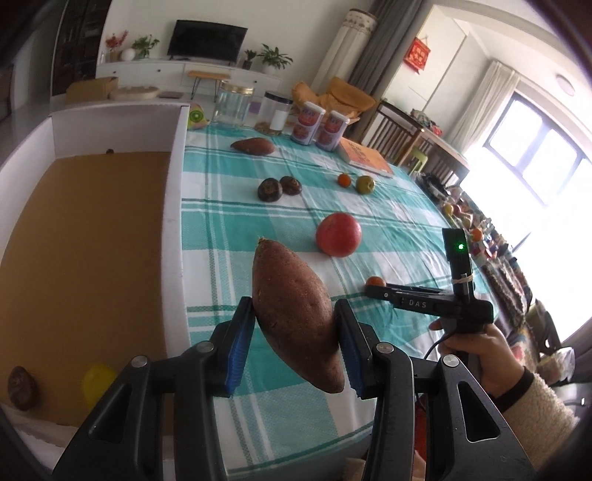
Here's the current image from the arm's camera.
Question: If the robot picked up the small orange at [344, 179], which way would it have to carry it in the image to reach the brown sweet potato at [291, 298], down or up?
Answer: down

Question: Is the width of the brown sweet potato shorter than 2 cm?
Answer: no

Question: Given the location of the big red apple at [340, 231], what camera-frame translation (left/right, up/down, forward/back) would bring the small orange at [344, 179] to it? (in centimetres) Roughly is fine.
Answer: 6 cm left, 14 cm down and 20 cm back

Question: Is the small orange at [344, 179] at a smaller or larger distance from the camera than the brown sweet potato? Say closer or farther.
Answer: farther

Question: Is the big red apple narrow enough for a parallel gripper with a 9 cm stroke?
Answer: yes

